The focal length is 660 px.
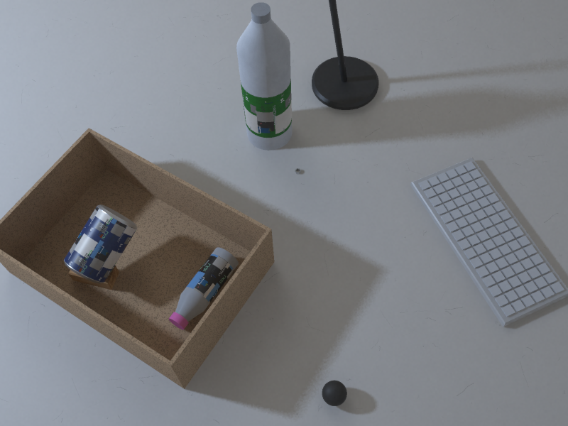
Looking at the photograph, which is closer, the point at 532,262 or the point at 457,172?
the point at 532,262

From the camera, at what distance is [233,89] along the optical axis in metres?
1.332

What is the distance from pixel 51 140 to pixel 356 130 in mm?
593

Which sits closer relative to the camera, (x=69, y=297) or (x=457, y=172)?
(x=69, y=297)

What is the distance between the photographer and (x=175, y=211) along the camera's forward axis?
46.81 inches

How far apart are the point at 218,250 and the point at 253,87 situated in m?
0.280

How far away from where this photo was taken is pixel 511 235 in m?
1.132

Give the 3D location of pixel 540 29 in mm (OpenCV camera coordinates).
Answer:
(545, -390, 1393)

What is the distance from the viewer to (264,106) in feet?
3.744

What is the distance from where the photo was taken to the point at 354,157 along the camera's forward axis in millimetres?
1241

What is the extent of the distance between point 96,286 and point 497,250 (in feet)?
2.252

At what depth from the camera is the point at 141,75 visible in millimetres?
1357

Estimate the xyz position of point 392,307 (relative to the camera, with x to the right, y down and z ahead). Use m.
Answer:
(0.181, 0.156, 1.090)

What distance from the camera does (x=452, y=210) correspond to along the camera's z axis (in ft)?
3.814

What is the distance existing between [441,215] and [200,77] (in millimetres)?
566

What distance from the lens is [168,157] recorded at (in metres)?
1.252

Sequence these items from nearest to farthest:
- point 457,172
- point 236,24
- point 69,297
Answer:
point 69,297, point 457,172, point 236,24
